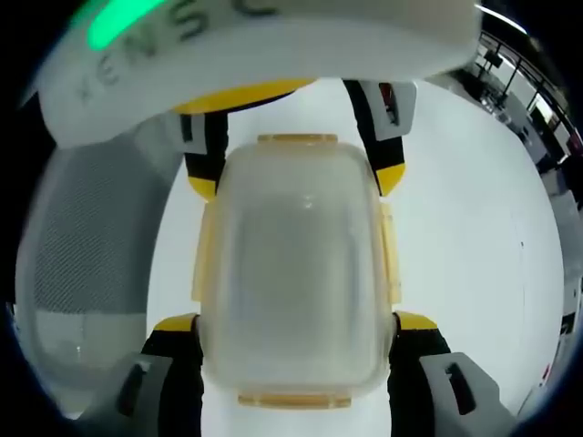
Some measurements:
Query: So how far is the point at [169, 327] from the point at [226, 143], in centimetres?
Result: 11.1 cm
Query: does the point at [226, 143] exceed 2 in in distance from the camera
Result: yes
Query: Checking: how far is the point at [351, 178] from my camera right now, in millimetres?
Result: 123 mm
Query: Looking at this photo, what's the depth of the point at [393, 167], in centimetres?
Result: 10.3 cm
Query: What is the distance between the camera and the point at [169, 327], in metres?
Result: 0.070 m
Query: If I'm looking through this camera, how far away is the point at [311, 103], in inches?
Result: 10.4 in
